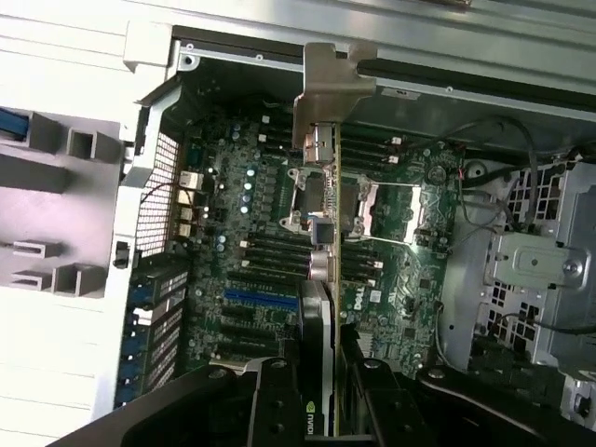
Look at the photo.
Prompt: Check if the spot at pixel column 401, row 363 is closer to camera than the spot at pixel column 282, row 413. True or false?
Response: false

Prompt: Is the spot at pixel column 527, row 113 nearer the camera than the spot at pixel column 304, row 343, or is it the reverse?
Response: the spot at pixel column 304, row 343

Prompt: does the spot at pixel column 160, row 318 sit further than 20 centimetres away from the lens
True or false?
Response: true

